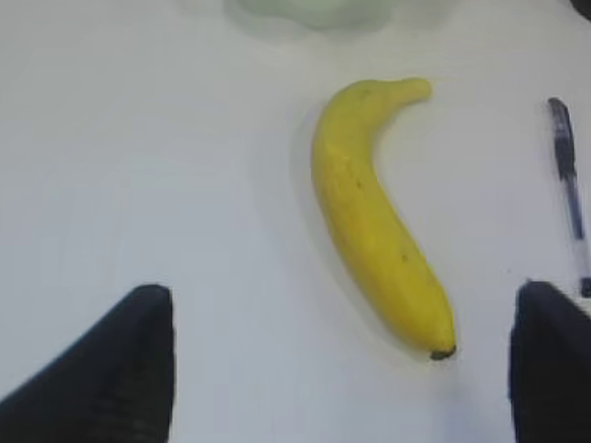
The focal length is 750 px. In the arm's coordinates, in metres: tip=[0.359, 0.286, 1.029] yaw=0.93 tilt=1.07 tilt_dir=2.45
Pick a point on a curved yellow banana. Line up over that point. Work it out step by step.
Curved yellow banana: pixel (380, 254)
Where the gripper would land: below the image
Offset right in the image ≈ 0.045 m
Offset up in the image ≈ 0.155 m
Image right, in the arm's axes = (cos(yaw), sin(yaw)) = (cos(0.93), sin(0.93)) = (0.598, 0.802)
Image up, in the arm's axes = (-sin(yaw), cos(yaw)) = (-0.802, 0.598)
Move = offset right * image right + offset up * image up = 0.045 * (0.598, 0.802) + 0.155 * (-0.802, 0.598) = (-0.097, 0.129) m
Goal = tip + move = (0.359, 0.286) + (-0.097, 0.129) = (0.262, 0.415) m
Distance to move = sqrt((-0.097)^2 + 0.129^2) = 0.161 m
Already lined up (within 0.02 m)? 0.161 >= 0.02, so no
